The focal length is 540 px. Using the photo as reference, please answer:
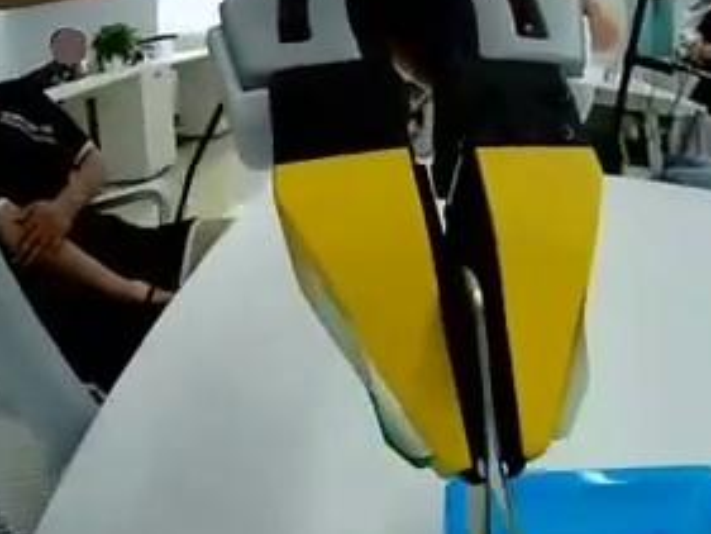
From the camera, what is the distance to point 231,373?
1.126ft

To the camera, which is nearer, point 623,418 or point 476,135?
point 476,135

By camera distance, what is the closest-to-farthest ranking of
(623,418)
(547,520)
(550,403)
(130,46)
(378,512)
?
(550,403) < (547,520) < (378,512) < (623,418) < (130,46)

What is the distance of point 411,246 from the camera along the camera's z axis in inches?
3.08

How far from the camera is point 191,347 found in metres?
0.372

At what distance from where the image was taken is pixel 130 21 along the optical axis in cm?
414.3

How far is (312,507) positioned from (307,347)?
13.5cm

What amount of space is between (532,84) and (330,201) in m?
0.044

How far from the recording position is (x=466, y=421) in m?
0.072

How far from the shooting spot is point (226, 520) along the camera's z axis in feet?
0.787

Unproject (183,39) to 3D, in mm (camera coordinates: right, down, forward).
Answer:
(-1664, -2040, 4388)

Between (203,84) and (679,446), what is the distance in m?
4.197

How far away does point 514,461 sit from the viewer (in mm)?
72

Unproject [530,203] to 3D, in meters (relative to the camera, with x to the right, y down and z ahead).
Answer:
(0.027, -0.010, 0.081)

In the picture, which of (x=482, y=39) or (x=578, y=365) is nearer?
(x=578, y=365)

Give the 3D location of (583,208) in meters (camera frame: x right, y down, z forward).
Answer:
(0.036, -0.010, 0.080)

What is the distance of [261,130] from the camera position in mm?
93

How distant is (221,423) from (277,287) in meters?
0.162

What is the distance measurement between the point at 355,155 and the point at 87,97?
12.279 ft

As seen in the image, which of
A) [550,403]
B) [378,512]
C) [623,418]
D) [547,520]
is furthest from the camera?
[623,418]

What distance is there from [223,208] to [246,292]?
2.414 m

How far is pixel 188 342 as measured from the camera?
0.377 metres

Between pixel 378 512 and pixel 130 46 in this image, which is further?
pixel 130 46
